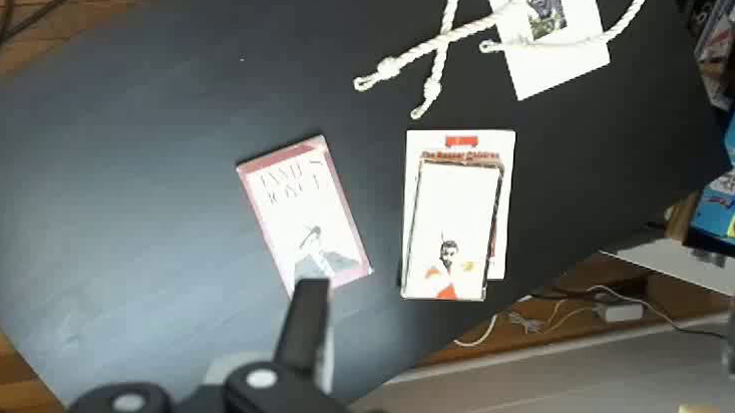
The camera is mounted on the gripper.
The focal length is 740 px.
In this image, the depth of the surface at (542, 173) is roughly 94 cm.
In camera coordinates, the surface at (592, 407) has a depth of 133 cm.
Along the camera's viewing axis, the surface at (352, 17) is 84 cm out.
